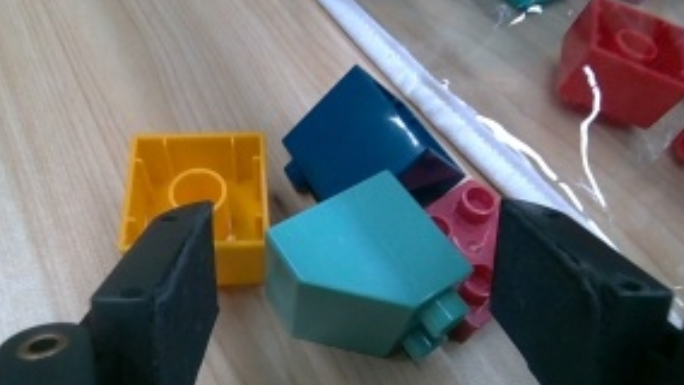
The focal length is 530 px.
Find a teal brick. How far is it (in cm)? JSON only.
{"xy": [362, 265], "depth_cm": 10.3}
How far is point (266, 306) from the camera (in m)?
0.129
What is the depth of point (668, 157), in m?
0.166
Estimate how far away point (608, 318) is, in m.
0.067
